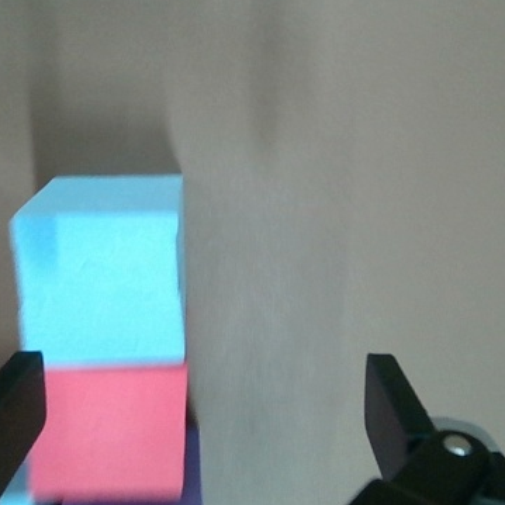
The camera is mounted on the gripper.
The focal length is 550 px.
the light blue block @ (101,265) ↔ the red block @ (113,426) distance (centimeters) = 6.6
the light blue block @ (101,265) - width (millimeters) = 57
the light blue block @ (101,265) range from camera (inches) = 7.4
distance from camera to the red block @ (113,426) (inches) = 8.0
